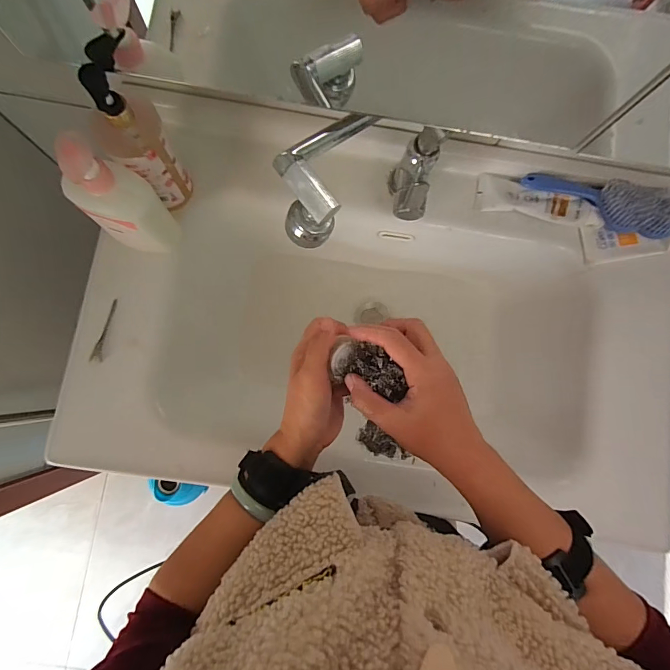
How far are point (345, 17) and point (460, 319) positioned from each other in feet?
1.662

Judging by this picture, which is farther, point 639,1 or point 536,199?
point 639,1

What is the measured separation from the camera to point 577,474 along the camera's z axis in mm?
569

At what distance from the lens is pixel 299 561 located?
272 mm

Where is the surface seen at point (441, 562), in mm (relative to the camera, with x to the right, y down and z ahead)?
(71, 154, 264)

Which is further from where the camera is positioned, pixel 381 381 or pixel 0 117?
pixel 0 117

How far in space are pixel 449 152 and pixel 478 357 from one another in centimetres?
32.2

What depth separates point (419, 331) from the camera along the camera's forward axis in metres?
0.338

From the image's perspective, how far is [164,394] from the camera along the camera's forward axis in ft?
1.658

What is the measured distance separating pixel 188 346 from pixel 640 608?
20.95 inches

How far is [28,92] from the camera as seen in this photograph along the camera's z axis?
64.9cm

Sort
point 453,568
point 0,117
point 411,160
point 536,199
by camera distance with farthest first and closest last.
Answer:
1. point 0,117
2. point 536,199
3. point 411,160
4. point 453,568

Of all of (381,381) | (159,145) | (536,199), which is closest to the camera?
(381,381)

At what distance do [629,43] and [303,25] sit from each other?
54.8cm

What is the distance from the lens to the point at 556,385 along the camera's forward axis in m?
0.586

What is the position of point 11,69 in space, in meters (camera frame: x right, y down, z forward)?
(-0.536, -0.437, 0.615)

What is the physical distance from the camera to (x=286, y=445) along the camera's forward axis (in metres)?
0.343

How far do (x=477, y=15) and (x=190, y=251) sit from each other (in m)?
0.583

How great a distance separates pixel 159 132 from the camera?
40.8cm

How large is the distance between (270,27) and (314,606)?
28.49 inches

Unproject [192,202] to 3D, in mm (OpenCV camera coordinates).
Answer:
(-197, -181, 520)

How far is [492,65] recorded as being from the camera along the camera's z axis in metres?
0.651

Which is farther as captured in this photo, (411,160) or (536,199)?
(536,199)
